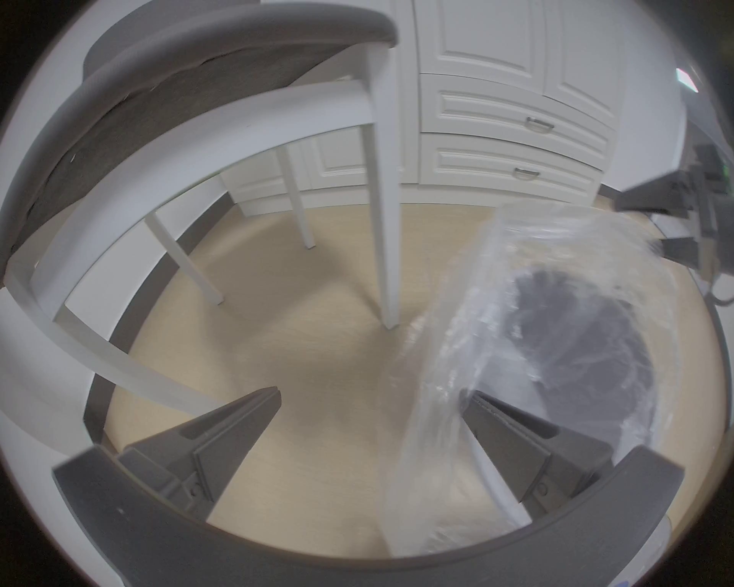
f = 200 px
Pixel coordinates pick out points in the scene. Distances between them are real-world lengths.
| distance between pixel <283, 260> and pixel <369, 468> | 57 cm |
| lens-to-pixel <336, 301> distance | 46 cm |
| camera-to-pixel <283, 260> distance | 59 cm |
